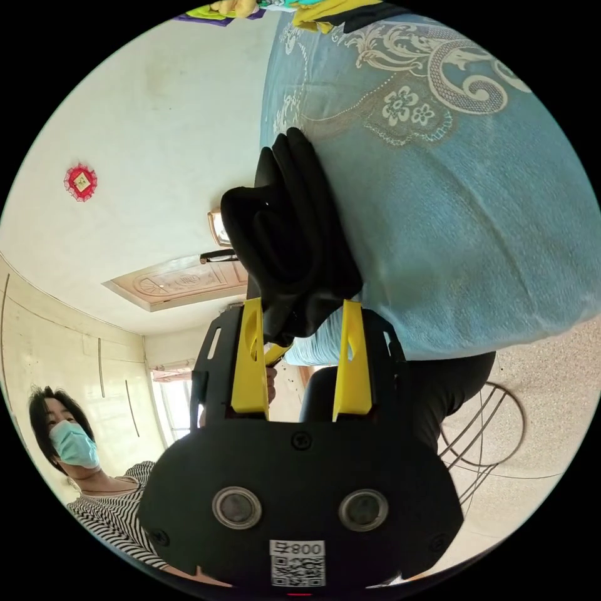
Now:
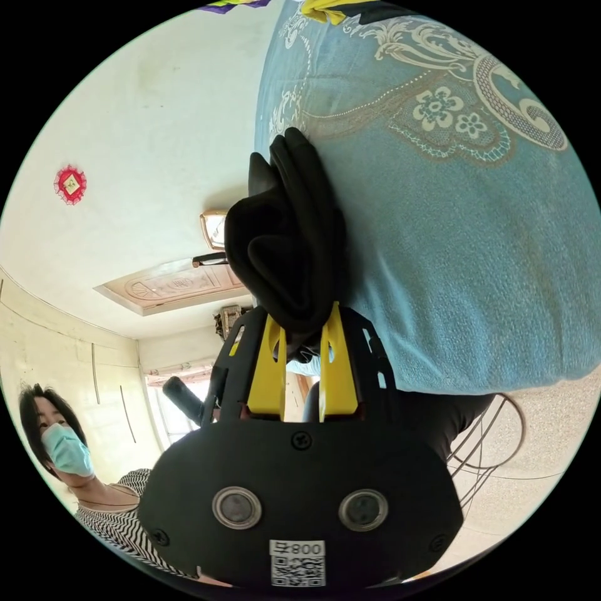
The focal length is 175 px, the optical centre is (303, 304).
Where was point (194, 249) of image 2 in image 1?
[202, 246]
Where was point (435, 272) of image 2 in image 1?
[401, 238]
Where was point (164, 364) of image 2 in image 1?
[170, 359]
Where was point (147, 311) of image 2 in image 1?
[154, 307]
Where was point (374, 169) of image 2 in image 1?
[355, 163]
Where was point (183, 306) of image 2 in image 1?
[189, 302]
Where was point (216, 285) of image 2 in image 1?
[223, 282]
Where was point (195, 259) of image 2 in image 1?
[202, 256]
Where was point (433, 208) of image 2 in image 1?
[396, 187]
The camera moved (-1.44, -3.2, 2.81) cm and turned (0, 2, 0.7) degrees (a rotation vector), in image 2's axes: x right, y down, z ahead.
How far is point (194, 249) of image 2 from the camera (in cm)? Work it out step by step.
Same point in image 1: (202, 246)
Lens distortion: too large to triangulate
Estimated depth: about 129.6 cm
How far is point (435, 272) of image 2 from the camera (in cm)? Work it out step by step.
Same point in image 1: (401, 238)
Lens distortion: too large to triangulate
Estimated depth: about 9.5 cm
